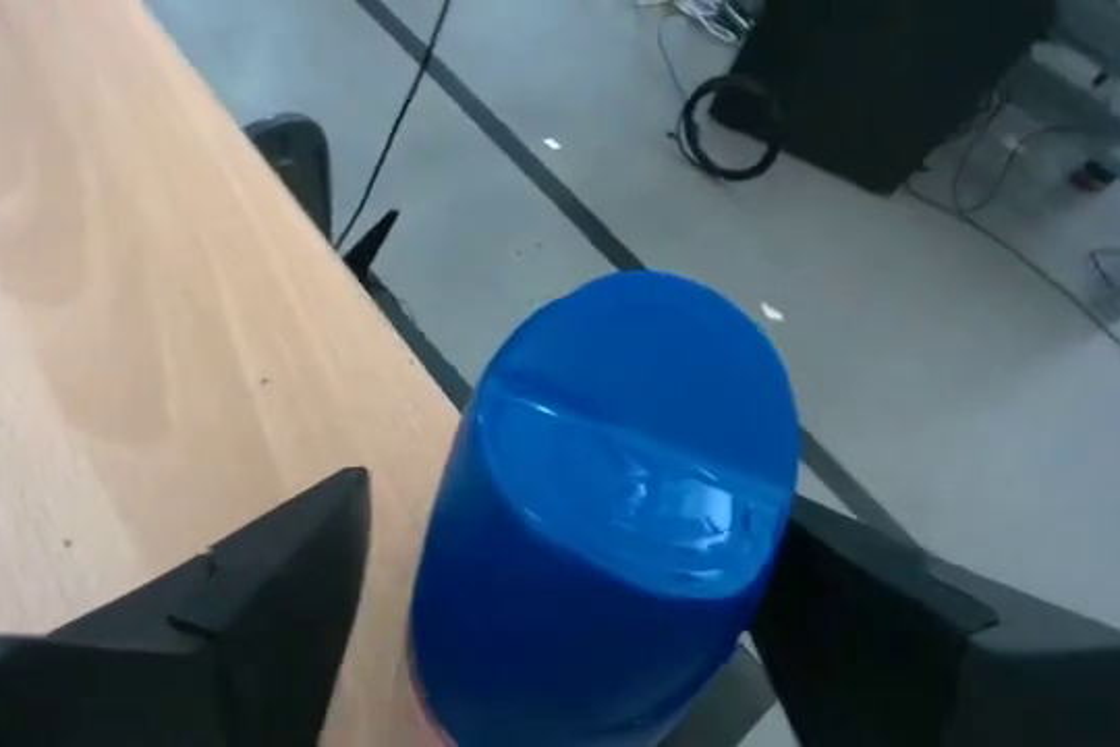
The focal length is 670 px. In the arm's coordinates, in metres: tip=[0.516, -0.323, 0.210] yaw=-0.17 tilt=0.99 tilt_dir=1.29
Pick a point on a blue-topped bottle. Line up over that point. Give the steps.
Blue-topped bottle: at (627, 467)
Going straight down, the gripper lands at: (555, 492)
Offset right in the picture ≈ 0.001 m
Offset up in the picture ≈ -0.011 m (measured in the arm's xy plane; from this camera angle, the point appears above the landing spot)
Picture right, in the arm's axes = (cos(yaw), sin(yaw)) = (cos(-0.17), sin(-0.17)) = (0.986, -0.169)
Picture up, in the arm's axes = (-sin(yaw), cos(yaw)) = (0.169, 0.986)
Move = offset right × picture right + offset up × picture up = 0.001 × (0.986, -0.169) + (-0.011) × (0.169, 0.986) = (-0.001, -0.011) m
Goal = tip + move = (0.516, -0.323) + (-0.001, -0.011) = (0.515, -0.334) m
Distance to move = √((-0.001)² + (-0.011)²) = 0.011 m
Lined up to begin with (within 0.02 m)? 0.011 < 0.02, so yes
